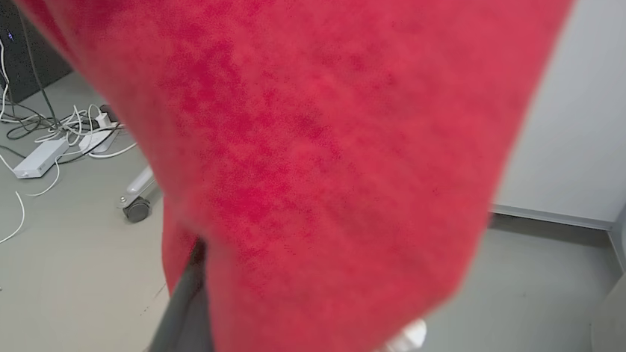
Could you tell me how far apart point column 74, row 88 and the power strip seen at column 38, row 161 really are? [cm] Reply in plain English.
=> Point column 74, row 88 and the power strip seen at column 38, row 161 sit about 72.6 centimeters from each other.
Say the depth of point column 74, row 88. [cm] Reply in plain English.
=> Point column 74, row 88 sits 160.2 centimeters from the camera.
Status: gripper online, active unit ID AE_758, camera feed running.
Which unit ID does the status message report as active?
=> The active unit ID is AE_758.
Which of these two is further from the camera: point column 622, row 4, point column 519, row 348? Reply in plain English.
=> Ranking point column 622, row 4 and point column 519, row 348 by depth, the farther comes out as point column 519, row 348.
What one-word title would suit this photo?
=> Fabric
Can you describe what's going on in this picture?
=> A large piece of red fabric hangs close to the camera and hides most of the view, with a dark gripper finger at its lower left edge. Behind it is a grey floor with a caster wheel and a jumble of white and dark cables on the left. A pale, plain panel stands on the right.
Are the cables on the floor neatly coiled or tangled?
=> They lie in a loose tangle on the floor.
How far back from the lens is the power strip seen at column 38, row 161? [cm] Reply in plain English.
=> The camera is separated from the power strip seen at column 38, row 161 by 104.1 centimeters.
